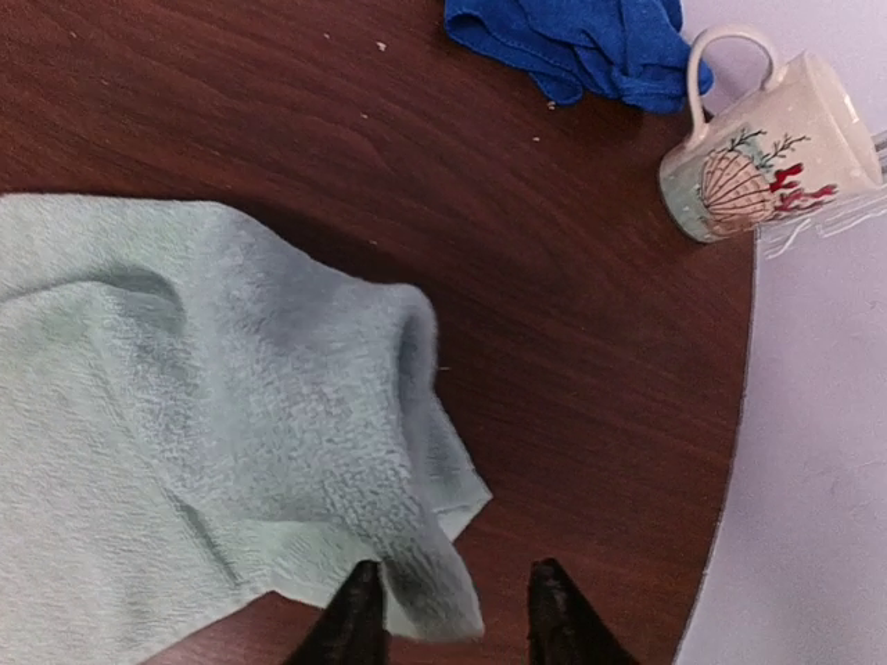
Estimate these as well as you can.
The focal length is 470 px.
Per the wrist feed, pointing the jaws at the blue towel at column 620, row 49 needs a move up.
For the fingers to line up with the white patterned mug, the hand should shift seven inches right.
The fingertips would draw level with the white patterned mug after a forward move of six inches.
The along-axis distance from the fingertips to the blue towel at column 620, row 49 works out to nine inches.
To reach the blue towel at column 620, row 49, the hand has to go right.
